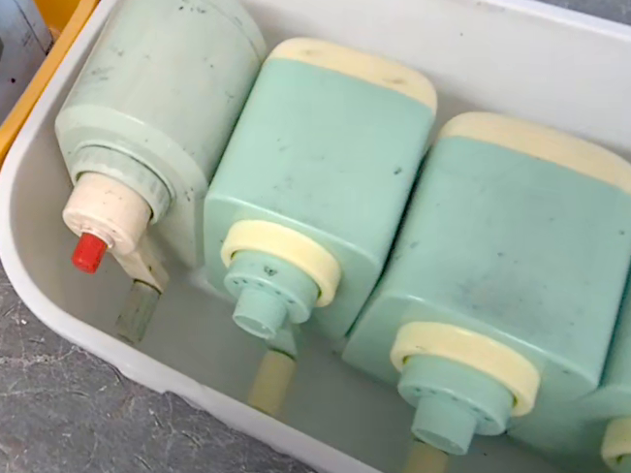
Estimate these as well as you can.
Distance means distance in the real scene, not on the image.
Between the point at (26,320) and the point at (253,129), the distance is 12.2 cm.
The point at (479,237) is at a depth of 19.6 cm.
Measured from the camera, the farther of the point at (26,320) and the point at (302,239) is the point at (26,320).
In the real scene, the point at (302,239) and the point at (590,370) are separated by 7.4 cm, point to point.
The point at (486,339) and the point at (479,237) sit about 2.5 cm from each other.
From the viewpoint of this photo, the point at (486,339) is 18.9 cm away.
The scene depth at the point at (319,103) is 20.7 cm.
